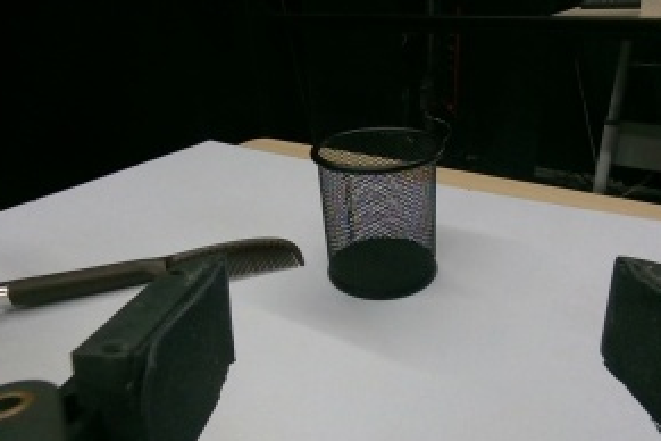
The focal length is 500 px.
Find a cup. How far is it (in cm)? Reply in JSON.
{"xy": [382, 185], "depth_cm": 30.4}
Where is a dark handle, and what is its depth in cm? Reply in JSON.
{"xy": [32, 292], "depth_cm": 34.8}
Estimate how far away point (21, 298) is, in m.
0.346
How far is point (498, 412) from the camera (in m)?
0.255
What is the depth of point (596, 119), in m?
1.922
